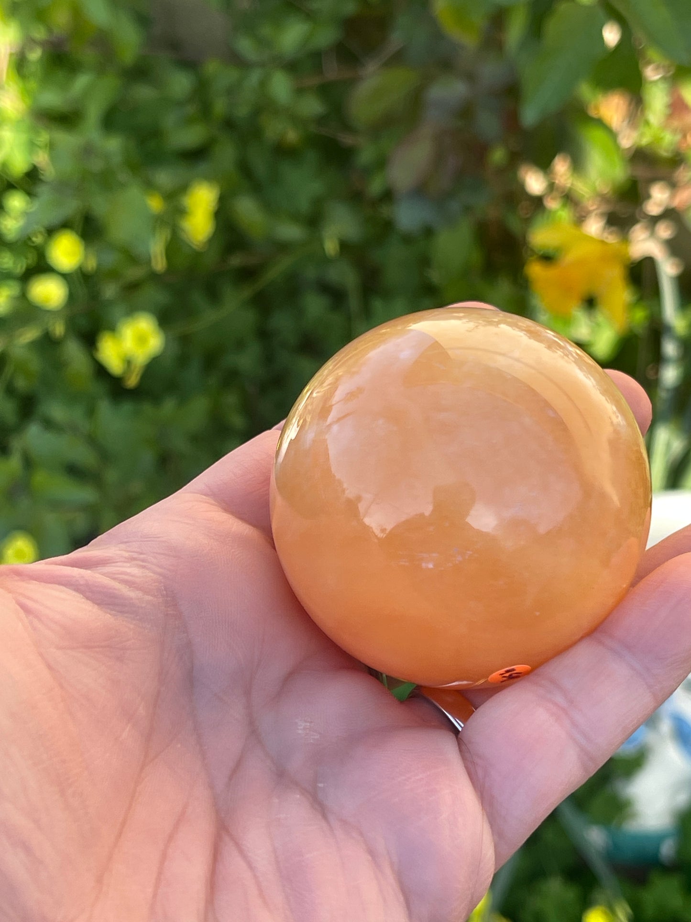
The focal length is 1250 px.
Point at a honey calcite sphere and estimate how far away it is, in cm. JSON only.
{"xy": [459, 498], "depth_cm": 20.5}
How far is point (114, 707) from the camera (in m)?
0.217
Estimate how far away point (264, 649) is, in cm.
23.2
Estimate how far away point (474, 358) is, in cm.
21.3
